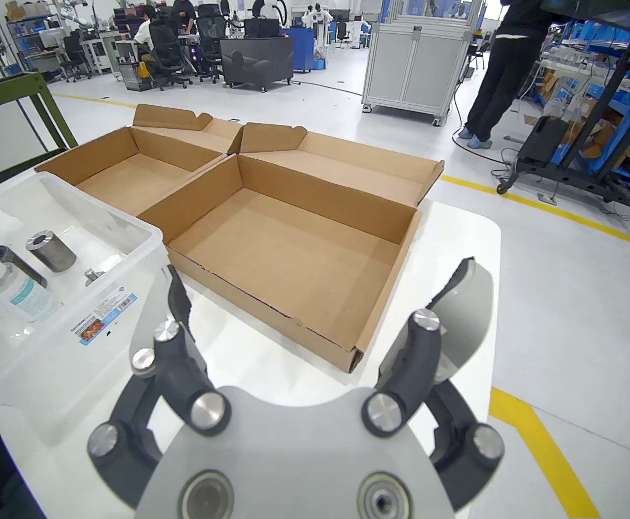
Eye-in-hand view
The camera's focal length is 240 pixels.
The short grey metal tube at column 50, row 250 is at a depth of 0.31 m.
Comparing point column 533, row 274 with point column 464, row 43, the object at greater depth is point column 464, row 43.
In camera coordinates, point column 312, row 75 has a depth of 3.71 m.
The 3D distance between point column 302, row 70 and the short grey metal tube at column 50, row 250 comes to 4.60 m.
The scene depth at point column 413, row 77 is 2.12 m.
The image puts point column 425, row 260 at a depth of 0.33 m.
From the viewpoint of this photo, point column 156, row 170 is 0.51 m away.
